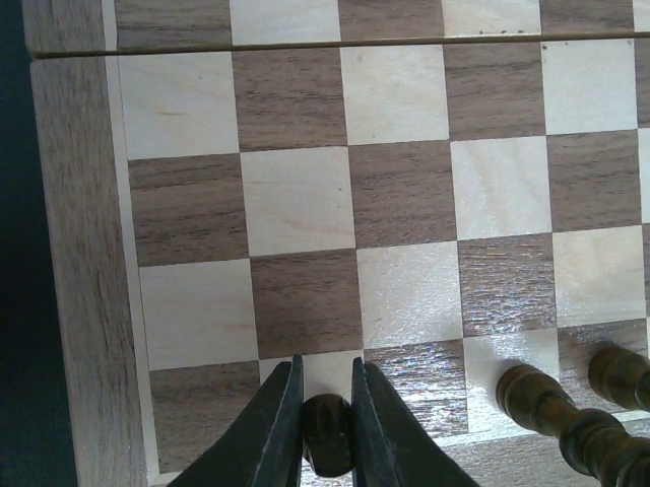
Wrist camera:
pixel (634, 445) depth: 7.9 centimetres.
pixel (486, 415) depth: 12.1 centimetres.
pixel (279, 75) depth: 11.2 centimetres.
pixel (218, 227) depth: 11.2 centimetres.
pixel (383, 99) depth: 11.5 centimetres.
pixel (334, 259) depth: 11.5 centimetres.
